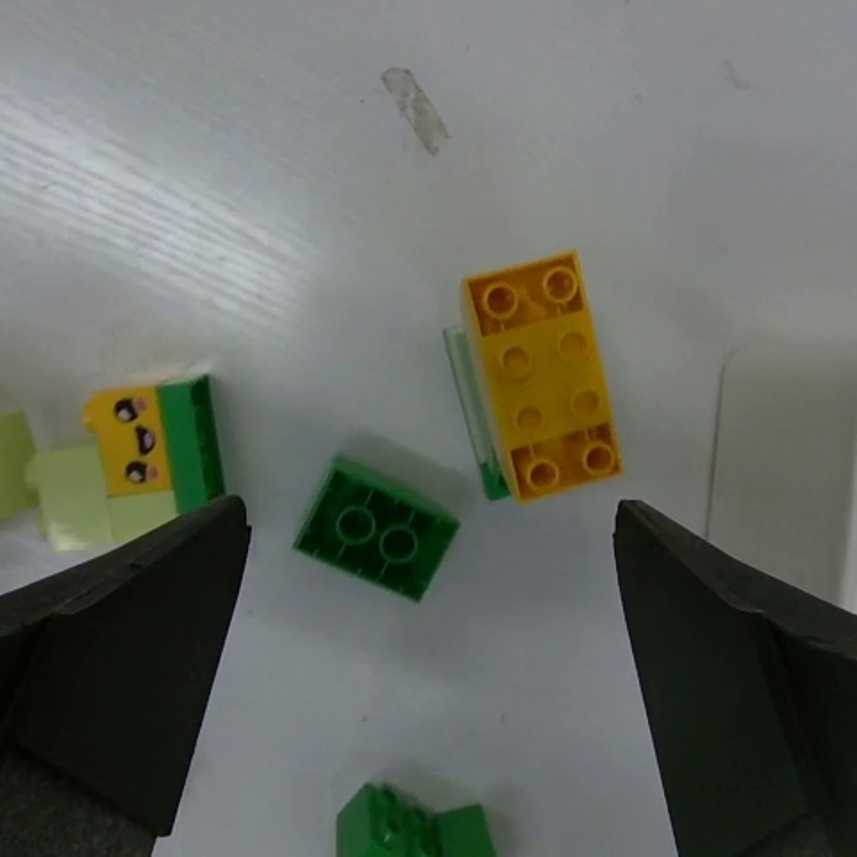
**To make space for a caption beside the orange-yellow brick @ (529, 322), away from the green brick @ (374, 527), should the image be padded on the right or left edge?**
right

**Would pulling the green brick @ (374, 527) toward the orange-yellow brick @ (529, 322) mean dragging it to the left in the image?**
no

